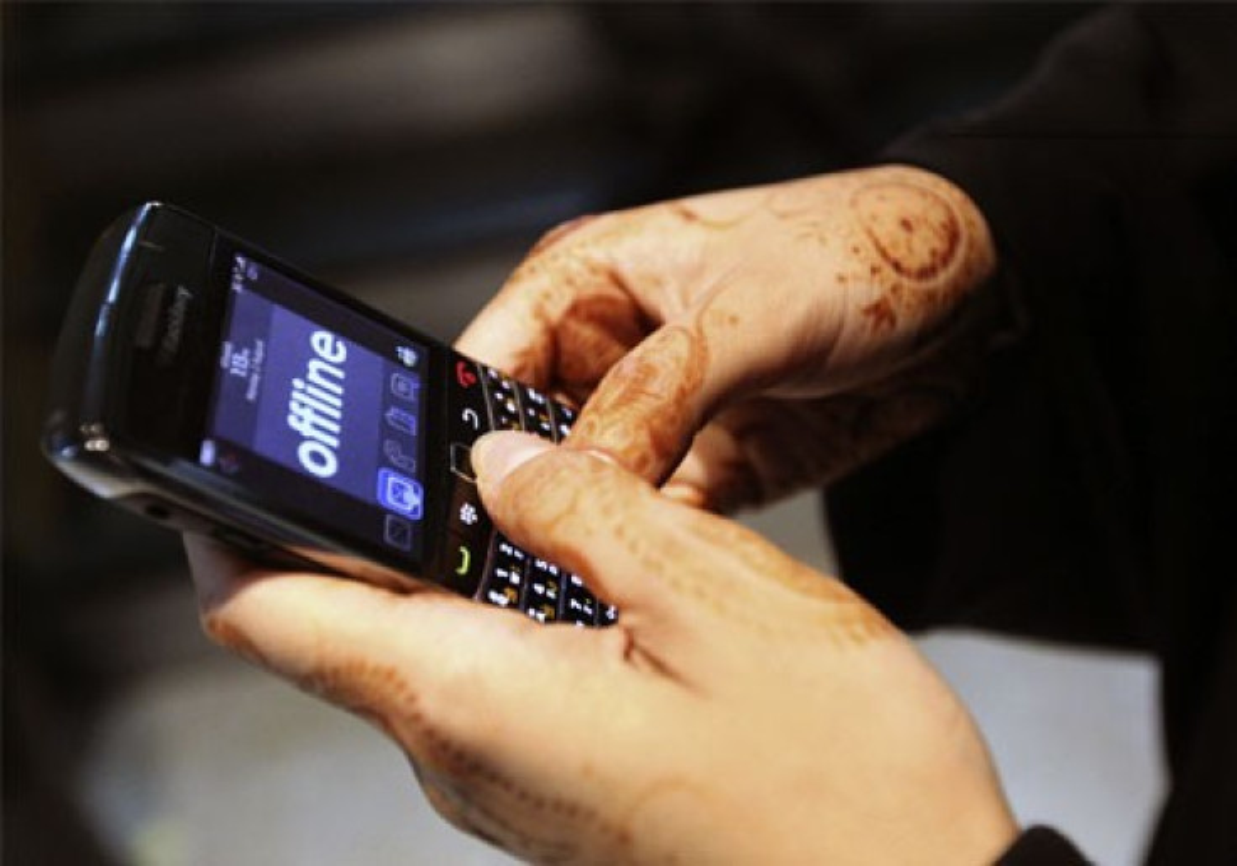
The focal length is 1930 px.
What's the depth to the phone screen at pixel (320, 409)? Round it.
The camera is 31 centimetres from the phone screen at pixel (320, 409).
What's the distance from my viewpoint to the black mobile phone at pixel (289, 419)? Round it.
Close to 31 centimetres.
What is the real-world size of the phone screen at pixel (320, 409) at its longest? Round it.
Roughly 6 centimetres at its longest.
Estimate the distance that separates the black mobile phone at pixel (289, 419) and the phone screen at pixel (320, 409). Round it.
I'd say 1 centimetre.
